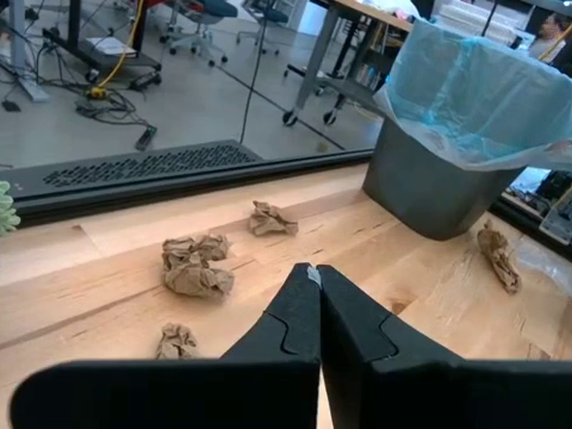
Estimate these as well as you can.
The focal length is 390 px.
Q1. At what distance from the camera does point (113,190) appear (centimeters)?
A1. 35.5 centimeters

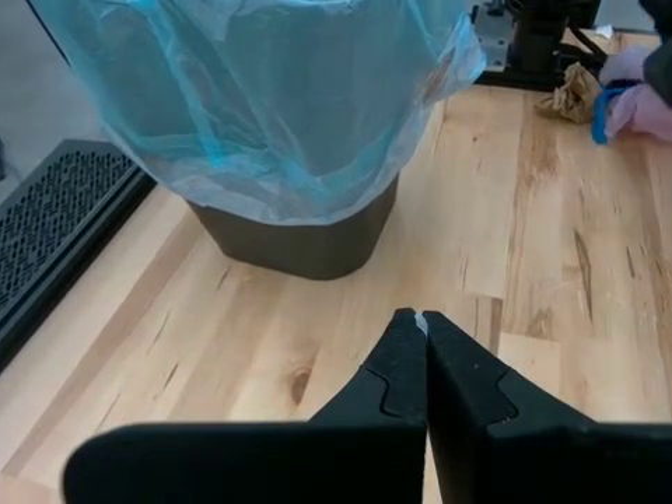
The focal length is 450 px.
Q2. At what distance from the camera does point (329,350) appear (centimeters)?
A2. 35.0 centimeters

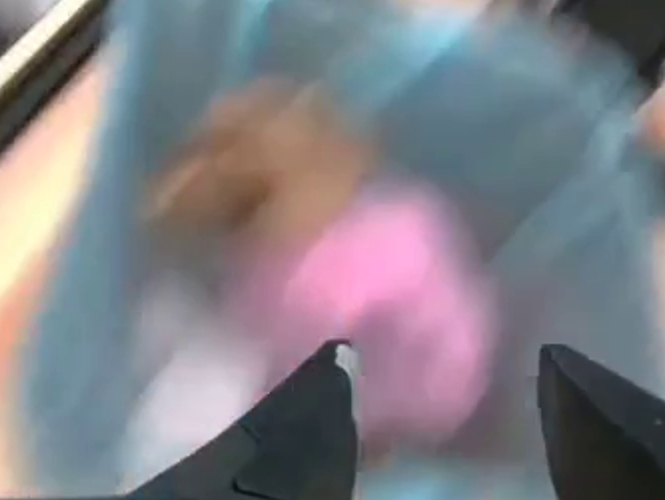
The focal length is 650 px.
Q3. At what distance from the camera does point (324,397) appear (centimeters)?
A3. 8.2 centimeters

